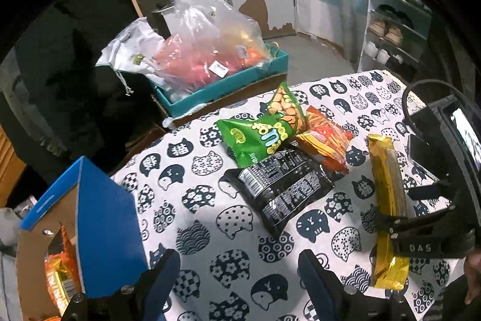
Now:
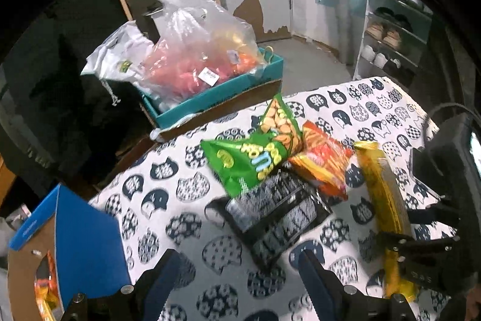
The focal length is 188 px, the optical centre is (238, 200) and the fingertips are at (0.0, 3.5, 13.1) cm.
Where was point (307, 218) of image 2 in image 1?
[312, 188]
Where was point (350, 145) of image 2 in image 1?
[350, 129]
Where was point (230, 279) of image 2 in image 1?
[242, 244]
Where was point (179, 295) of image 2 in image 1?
[193, 259]
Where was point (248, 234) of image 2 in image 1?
[259, 199]
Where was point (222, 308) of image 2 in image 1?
[234, 271]
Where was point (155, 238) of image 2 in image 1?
[171, 208]
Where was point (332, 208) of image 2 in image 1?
[335, 182]
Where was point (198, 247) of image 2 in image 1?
[213, 214]
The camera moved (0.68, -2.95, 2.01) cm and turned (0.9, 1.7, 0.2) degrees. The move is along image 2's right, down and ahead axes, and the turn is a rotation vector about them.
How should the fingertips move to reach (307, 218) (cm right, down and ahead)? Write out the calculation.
Same point in image 1: (312, 188)
Lens distortion: too large to triangulate
Estimated depth ≈ 18.4 cm
Right of the camera ≈ 7.2 cm
Down from the camera ≈ 1.8 cm
From the fingertips = (right, down, depth) - fingertips = (7.2, 1.8, 18.4) - (0.0, 3.5, 13.1) = (7.2, -1.7, 5.3) cm
If I closed now, would that point be between the fingertips? no
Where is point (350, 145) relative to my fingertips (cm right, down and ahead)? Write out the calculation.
Same point in image 1: (350, 129)
Lens distortion: too large to triangulate
Estimated depth ≈ 24.1 cm
Right of the camera ≈ 17.1 cm
Down from the camera ≈ -8.5 cm
From the fingertips = (right, down, depth) - fingertips = (17.1, -8.5, 24.1) - (0.0, 3.5, 13.1) = (17.1, -12.0, 11.0) cm
If I closed now, would that point be between the fingertips? no
